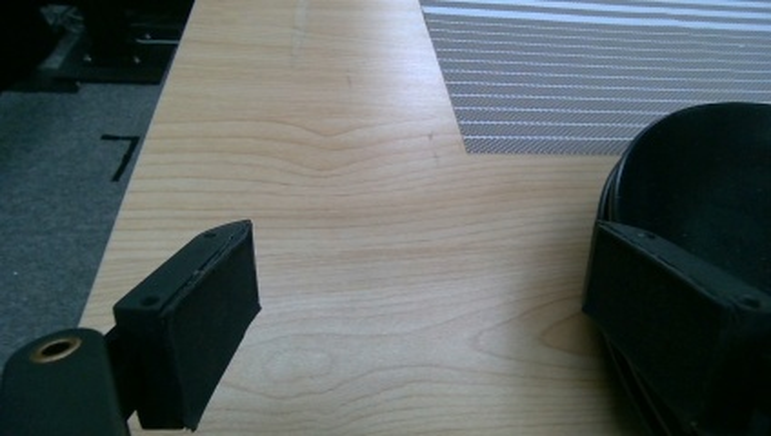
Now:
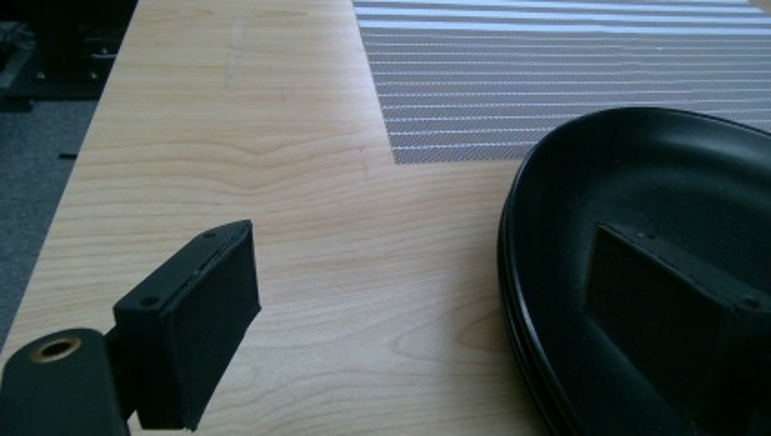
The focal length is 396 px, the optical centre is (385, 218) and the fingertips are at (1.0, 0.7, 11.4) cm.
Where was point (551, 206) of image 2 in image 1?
[648, 204]
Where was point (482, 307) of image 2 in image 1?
[565, 308]
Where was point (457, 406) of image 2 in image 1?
[543, 410]
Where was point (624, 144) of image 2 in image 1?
[725, 142]
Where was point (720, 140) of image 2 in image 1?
out of view
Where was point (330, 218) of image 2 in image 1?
[402, 205]
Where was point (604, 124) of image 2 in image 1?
[704, 120]
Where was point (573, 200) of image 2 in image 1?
[669, 200]
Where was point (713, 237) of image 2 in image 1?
out of view
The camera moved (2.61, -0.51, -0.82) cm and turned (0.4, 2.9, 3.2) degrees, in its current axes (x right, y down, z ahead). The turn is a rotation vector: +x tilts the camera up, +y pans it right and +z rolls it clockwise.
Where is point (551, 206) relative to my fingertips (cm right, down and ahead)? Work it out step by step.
Match in image 1: (648, 204)
Lens distortion: small
Without the rotation = (648, 204) rotated by (-0.4, -2.9, -3.2) degrees = (619, 194)
Parallax in x = 619 - 551 = 68 px
Pixels from centre = 619 - 385 = 234 px
Depth = (focal length × move right - pixels from centre × move ahead) / parallax = (396 × 2.61 - 234 × (-0.82)) / 68 = (1033.56 - (-191.88)) / 68 = 1225.44 / 68 = 18.0 cm
Right of the camera = (x - centre x) × depth / focal length = (551 - 385) × 18.0 / 396 = 7.5 cm
Down from the camera = (y - centre y) × depth / focal length = (206 - 218) × 18.0 / 396 = -0.5 cm
From the fingertips = (right, down, depth) - fingertips = (7.5, -0.5, 18.0) - (1.0, 0.7, 11.4) = (6.5, -1.2, 6.6) cm
If I closed now, would that point be between the fingertips? no
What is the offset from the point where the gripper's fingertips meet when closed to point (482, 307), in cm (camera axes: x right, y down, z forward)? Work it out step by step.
Match in image 1: (565, 308)
Lens distortion: small
Without the rotation = (565, 308) rotated by (-0.4, -2.9, -3.2) degrees = (546, 299)
Parallax in x = 546 - 482 = 64 px
Pixels from centre = 546 - 385 = 161 px
Depth = (focal length × move right - pixels from centre × move ahead) / parallax = (396 × 2.61 - 161 × (-0.82)) / 64 = (1033.56 - (-132.02)) / 64 = 1165.58 / 64 = 18.2 cm
Right of the camera = (x - centre x) × depth / focal length = (482 - 385) × 18.2 / 396 = 4.5 cm
Down from the camera = (y - centre y) × depth / focal length = (307 - 218) × 18.2 / 396 = 4.1 cm
From the fingertips = (right, down, depth) - fingertips = (4.5, 4.1, 18.2) - (1.0, 0.7, 11.4) = (3.5, 3.4, 6.8) cm
If I closed now, would that point be between the fingertips? no
